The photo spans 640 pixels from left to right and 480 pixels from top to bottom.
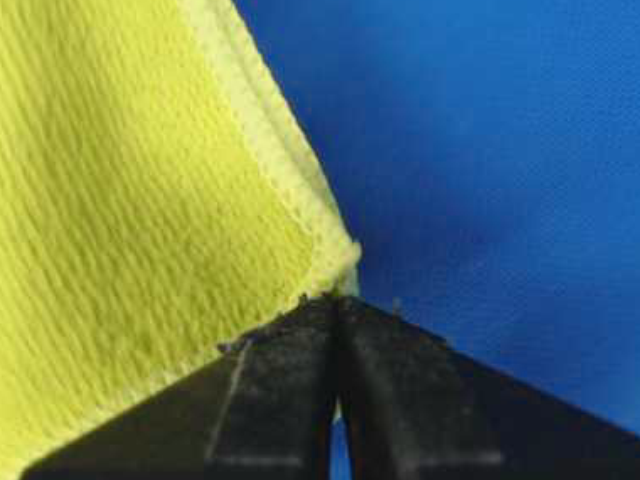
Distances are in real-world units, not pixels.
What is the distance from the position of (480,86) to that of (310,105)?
3.2cm

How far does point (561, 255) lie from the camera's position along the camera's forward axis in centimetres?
20.0

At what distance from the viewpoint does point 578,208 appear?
201 mm

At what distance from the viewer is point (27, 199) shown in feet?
0.611

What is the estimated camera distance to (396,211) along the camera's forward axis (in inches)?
7.94

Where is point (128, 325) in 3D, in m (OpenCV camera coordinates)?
(-0.032, 0.015, 0.185)

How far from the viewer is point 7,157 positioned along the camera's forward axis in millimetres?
187

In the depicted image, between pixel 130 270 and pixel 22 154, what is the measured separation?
2.7cm

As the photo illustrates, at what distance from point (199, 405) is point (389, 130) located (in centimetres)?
11.0

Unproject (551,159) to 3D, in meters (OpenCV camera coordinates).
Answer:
(0.042, -0.015, 0.202)

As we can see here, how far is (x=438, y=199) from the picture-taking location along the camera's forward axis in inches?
7.95

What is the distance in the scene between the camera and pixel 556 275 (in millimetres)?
200

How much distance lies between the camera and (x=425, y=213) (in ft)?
0.661

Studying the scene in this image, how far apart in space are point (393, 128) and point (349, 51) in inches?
0.66

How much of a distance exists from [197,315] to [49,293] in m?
0.025

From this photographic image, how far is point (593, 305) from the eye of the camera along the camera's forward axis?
19.9 cm

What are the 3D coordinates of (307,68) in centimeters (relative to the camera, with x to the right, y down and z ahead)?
(-0.2, -3.2, 20.6)

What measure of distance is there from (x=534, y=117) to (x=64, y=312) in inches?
3.61
